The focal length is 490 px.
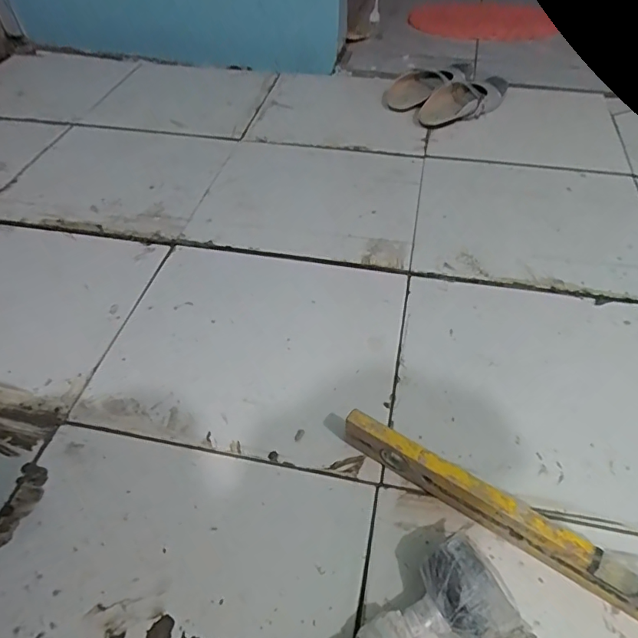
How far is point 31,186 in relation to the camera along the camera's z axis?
0.977 meters

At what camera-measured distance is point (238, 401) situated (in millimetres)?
632

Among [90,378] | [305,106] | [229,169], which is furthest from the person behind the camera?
[305,106]

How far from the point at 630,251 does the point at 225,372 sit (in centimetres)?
68.9

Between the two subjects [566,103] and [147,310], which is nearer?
[147,310]

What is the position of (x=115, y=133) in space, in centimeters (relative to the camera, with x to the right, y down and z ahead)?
(-45.7, -41.6, 110.2)

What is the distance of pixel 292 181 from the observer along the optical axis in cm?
98.2

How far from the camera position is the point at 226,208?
90.7cm

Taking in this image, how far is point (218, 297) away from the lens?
76.4 cm

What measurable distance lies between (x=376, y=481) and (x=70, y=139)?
1041 millimetres

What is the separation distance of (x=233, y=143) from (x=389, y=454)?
2.718 ft

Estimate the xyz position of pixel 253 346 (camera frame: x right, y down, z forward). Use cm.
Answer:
(-9.3, 4.0, 69.3)

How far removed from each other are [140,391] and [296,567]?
0.299 meters

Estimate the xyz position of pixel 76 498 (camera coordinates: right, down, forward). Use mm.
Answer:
(-273, 203, 553)

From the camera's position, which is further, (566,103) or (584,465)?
(566,103)

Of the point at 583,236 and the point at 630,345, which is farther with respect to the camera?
the point at 583,236

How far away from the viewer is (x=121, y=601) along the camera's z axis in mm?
482

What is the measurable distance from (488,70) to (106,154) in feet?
3.791

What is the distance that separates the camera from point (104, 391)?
2.120ft

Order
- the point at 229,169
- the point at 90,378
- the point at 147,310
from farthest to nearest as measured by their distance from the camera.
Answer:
1. the point at 229,169
2. the point at 147,310
3. the point at 90,378

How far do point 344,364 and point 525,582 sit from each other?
324 millimetres

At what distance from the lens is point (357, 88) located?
53.88 inches

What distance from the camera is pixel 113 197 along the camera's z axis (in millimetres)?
952
